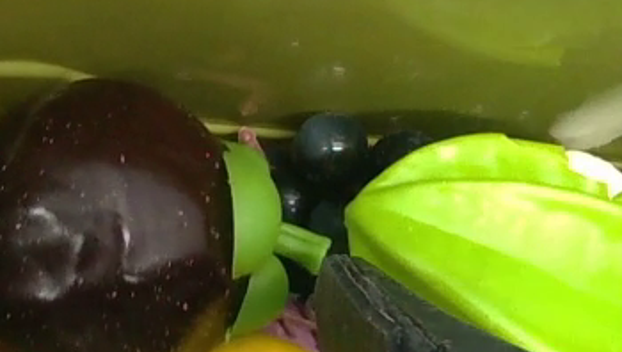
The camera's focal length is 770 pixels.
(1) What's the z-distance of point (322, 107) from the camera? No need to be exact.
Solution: Close to 19 centimeters.
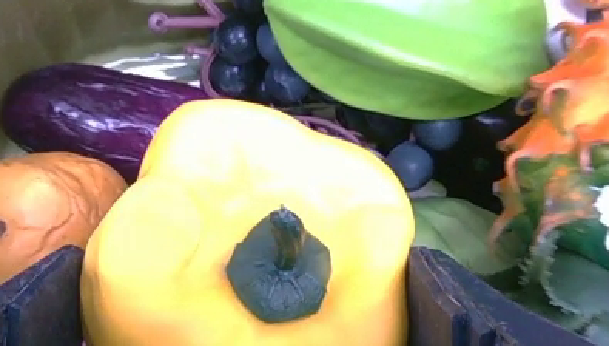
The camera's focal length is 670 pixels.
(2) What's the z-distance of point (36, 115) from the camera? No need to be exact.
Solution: Close to 24 centimeters.
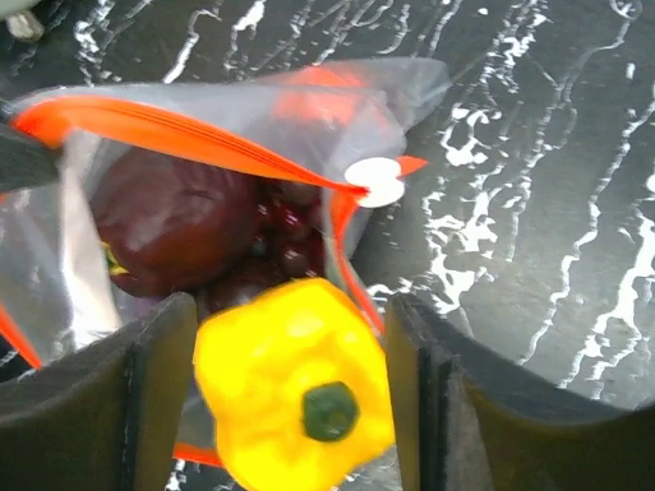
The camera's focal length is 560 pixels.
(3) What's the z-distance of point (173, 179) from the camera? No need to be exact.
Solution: Close to 21 centimeters.
